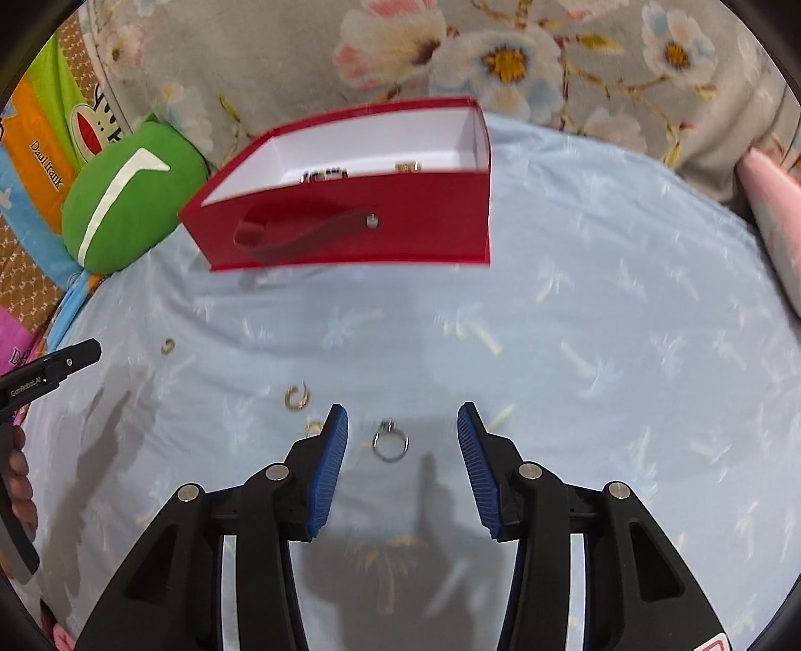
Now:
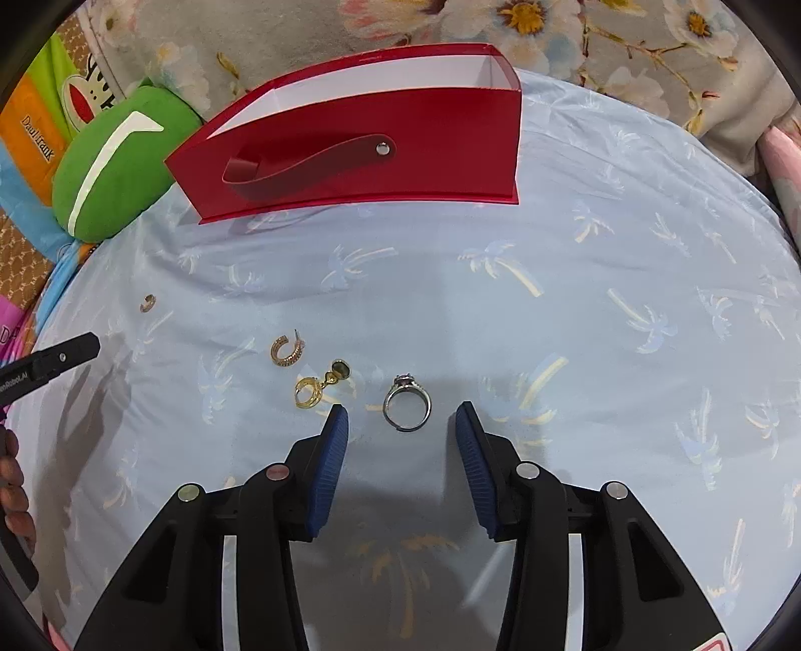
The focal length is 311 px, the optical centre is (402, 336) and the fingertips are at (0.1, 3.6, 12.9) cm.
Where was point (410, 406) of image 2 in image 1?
[393, 443]
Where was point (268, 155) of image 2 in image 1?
[272, 217]
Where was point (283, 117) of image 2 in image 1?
[287, 189]
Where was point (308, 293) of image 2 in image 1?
[312, 349]
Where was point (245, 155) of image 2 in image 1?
[252, 217]
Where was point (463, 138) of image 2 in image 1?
[441, 212]
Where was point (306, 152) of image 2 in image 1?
[307, 219]
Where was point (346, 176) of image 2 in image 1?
[341, 242]
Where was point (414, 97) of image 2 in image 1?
[400, 179]
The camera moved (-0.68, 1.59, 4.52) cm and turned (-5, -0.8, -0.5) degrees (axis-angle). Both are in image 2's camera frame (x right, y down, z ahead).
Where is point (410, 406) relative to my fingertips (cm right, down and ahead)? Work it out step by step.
Same point in image 1: (393, 443)
Lens distortion: too large to triangulate
Depth by eye ≈ 13.3 cm
Right of the camera = (x - centre x) × depth / focal length = (410 - 402) × 13.3 / 311 = 0.3 cm
Down from the camera = (y - centre y) × depth / focal length = (406 - 336) × 13.3 / 311 = 3.0 cm
Offset = (right, down, depth) - fingertips = (0.3, 3.0, 13.3) - (0.1, 3.6, 12.9) = (0.2, -0.6, 0.4) cm
Between the fingers? maybe
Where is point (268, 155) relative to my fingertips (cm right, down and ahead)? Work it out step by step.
Same point in image 1: (272, 217)
Lens distortion: too large to triangulate
Depth by eye ≈ 20.4 cm
Right of the camera ≈ -10.9 cm
Down from the camera ≈ -14.7 cm
Offset = (right, down, depth) - fingertips = (-10.9, -14.7, 20.4) - (0.1, 3.6, 12.9) = (-11.0, -18.3, 7.5) cm
Between the fingers? no
